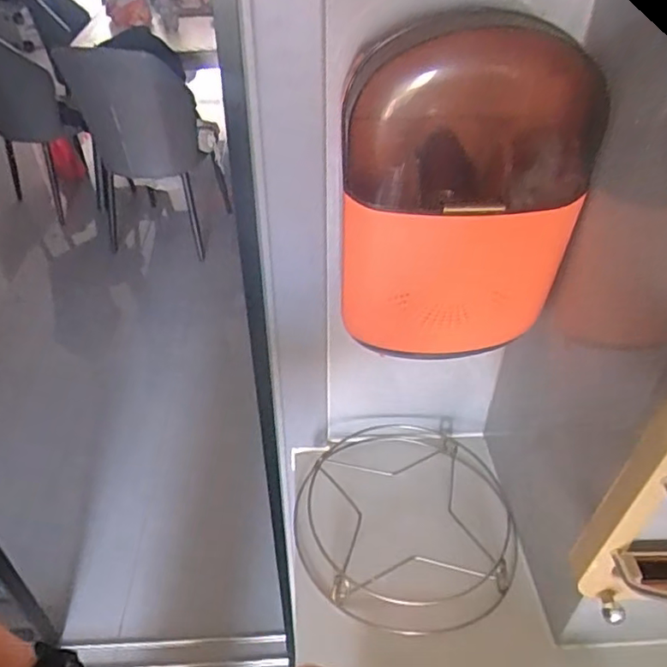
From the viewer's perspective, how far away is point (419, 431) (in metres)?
0.772

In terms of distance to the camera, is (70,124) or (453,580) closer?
(453,580)

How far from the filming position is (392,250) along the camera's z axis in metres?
0.489

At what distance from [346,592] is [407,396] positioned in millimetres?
244

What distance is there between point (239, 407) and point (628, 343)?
1433mm

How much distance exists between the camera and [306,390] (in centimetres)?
71.2

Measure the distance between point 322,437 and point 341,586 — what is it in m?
0.197

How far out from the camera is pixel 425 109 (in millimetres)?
463

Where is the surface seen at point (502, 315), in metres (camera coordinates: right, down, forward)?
(0.157, -0.017, 0.548)

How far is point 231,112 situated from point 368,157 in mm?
138

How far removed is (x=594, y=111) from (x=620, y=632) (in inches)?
19.19

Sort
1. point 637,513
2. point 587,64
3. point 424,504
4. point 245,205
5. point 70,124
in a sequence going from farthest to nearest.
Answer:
point 70,124
point 424,504
point 245,205
point 587,64
point 637,513

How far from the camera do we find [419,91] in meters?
0.436

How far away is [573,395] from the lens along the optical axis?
689mm

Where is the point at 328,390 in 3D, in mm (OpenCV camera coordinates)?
(-6, 70, 710)

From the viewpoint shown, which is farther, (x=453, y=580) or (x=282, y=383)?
(x=282, y=383)

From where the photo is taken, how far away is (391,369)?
2.305ft

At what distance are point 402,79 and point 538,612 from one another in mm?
578

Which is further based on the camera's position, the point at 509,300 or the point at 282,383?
the point at 282,383

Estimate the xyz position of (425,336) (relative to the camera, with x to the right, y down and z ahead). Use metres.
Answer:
(0.088, 0.003, 0.559)

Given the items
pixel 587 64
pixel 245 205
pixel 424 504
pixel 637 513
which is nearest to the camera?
pixel 637 513

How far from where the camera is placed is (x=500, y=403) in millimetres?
742

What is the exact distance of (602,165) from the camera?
1.491 ft
